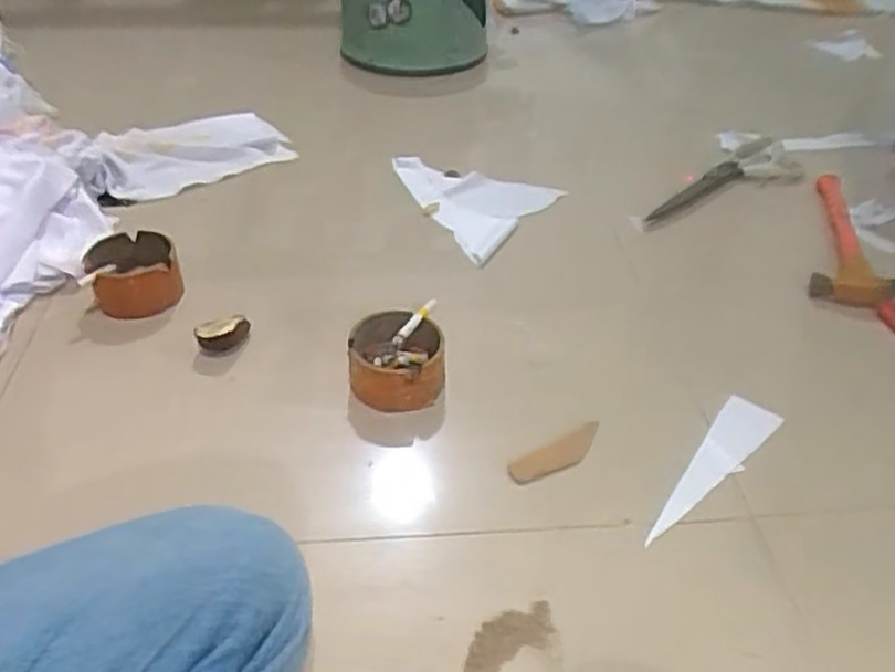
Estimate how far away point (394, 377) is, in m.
0.651
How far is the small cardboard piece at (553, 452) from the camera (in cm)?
61.3
